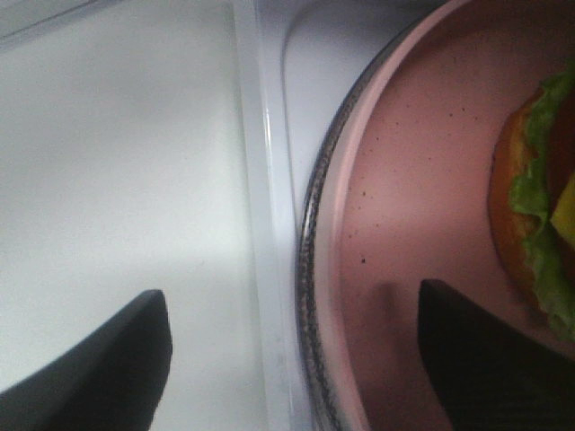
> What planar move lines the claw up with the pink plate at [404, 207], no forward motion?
4.4cm to the right and 1.0cm up.
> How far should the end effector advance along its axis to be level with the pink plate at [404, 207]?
5.1cm.
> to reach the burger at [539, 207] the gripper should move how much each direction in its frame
8.1cm to the right, 1.8cm up and 3.2cm forward.
